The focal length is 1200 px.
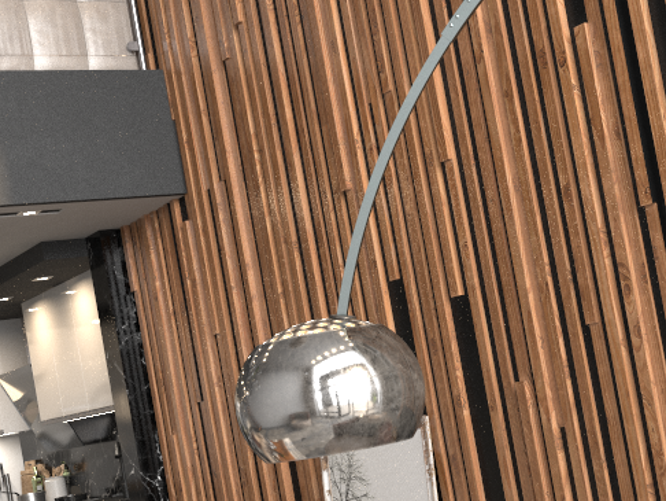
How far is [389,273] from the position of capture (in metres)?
4.46

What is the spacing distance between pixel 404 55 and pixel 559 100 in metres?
0.78

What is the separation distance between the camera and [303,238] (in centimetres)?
490

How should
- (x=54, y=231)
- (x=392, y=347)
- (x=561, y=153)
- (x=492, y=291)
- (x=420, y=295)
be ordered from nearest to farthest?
(x=392, y=347) < (x=561, y=153) < (x=492, y=291) < (x=420, y=295) < (x=54, y=231)

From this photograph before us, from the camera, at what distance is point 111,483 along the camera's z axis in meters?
8.04

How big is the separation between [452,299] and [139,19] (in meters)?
2.62

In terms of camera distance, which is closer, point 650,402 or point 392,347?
point 392,347

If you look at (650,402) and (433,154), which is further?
(433,154)

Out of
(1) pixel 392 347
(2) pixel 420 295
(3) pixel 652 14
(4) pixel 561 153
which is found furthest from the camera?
(2) pixel 420 295

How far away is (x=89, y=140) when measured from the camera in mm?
5508

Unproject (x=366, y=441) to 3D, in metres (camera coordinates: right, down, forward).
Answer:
(0.05, 0.30, 1.87)

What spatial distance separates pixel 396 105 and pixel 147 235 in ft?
6.94

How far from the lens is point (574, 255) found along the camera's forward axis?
3688mm

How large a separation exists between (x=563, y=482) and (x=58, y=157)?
2.80 metres

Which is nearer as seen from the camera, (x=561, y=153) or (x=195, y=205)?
(x=561, y=153)

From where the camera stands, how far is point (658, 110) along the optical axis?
3.39m

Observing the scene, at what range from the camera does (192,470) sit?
19.5 ft

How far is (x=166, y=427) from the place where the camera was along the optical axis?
613cm

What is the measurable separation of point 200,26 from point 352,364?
3799mm

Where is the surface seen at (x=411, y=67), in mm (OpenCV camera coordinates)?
(270, -626, 4255)

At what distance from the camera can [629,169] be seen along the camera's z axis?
3.52 meters

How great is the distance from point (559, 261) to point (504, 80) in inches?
23.9

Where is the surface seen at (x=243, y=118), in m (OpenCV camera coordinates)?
(-0.39, -0.56, 5.21)
